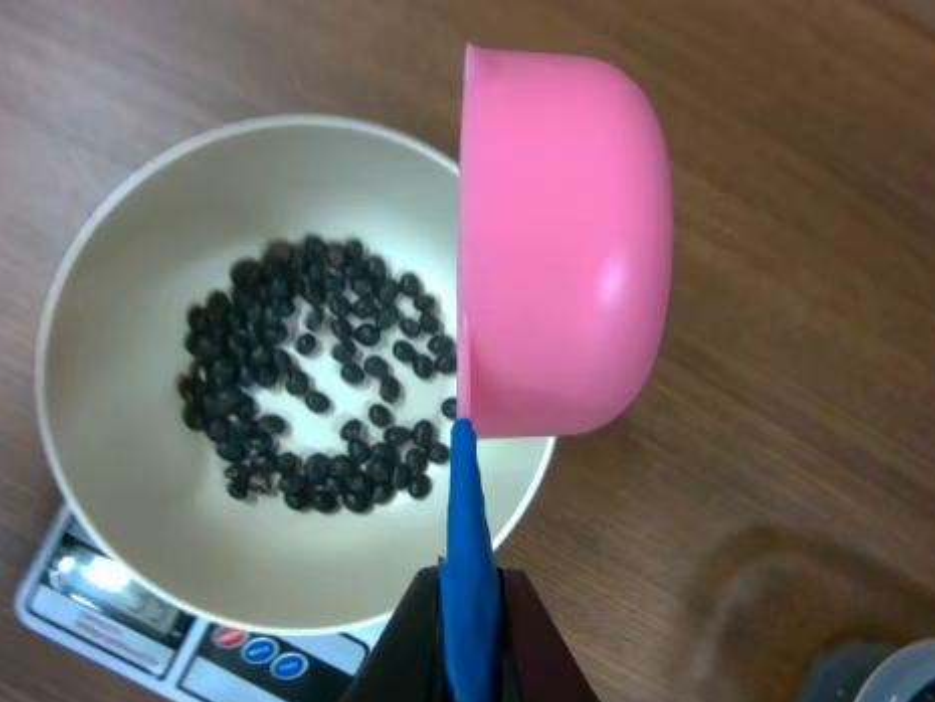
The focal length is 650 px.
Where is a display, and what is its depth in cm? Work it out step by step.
Pixel: (85, 574)
Endpoints: (52, 558), (173, 622)
Size in the image = sqrt((173 - 52)^2 + (622 - 558)^2) = 137 px
Real size: about 5.8 cm
Depth = focal length * real size / size in the image = 650 * 5.8 / 137 = 27.5 cm
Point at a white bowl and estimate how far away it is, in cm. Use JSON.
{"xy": [272, 570], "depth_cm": 23.8}
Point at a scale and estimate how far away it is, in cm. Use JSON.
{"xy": [242, 674], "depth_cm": 28.0}
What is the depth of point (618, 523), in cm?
31.8
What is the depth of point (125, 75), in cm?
31.7
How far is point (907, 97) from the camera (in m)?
0.349
